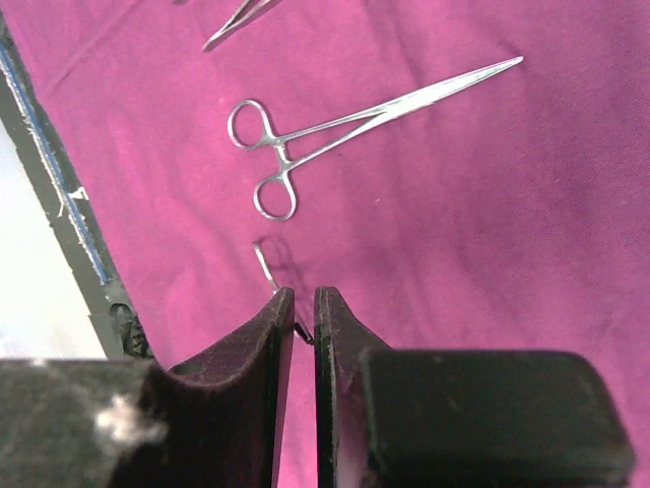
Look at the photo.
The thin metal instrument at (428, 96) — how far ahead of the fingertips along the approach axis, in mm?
The thin metal instrument at (428, 96): 80 millimeters.
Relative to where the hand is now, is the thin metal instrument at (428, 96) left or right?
The answer is right.
